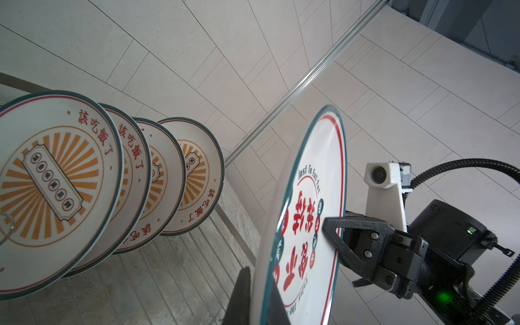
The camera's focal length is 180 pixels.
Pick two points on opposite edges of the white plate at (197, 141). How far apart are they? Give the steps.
Real span ≈ 18.2 cm
Edges: (191, 119), (193, 228)
Apparent span = √((193 - 191)² + (228 - 119)²) = 109 px
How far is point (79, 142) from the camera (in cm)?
18.8
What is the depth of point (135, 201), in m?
0.192
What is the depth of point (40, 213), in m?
0.173
